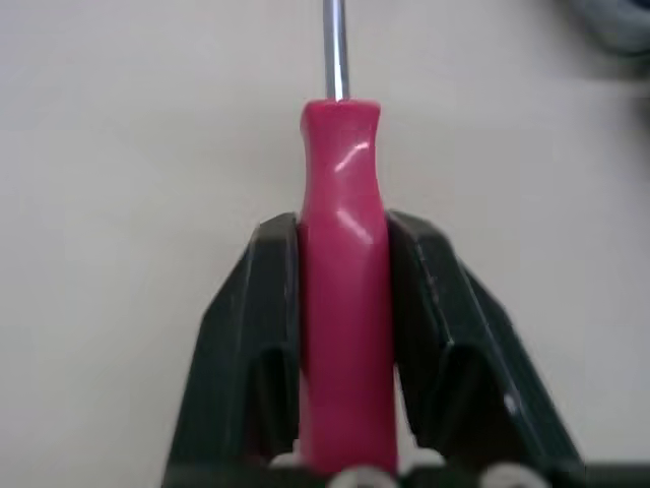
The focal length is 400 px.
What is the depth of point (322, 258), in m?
0.080
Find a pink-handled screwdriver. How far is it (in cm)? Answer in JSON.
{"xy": [346, 361], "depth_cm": 7.4}
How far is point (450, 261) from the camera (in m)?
0.067
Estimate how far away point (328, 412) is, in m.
0.073
